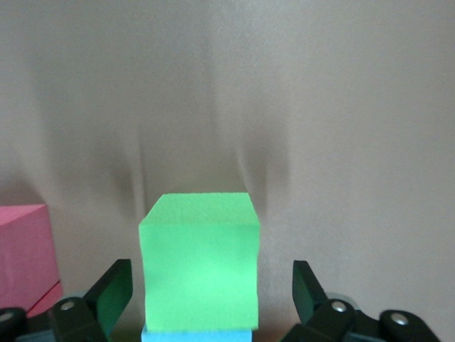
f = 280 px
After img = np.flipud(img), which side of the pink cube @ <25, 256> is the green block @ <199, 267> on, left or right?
right
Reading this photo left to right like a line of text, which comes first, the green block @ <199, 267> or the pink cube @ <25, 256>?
the pink cube
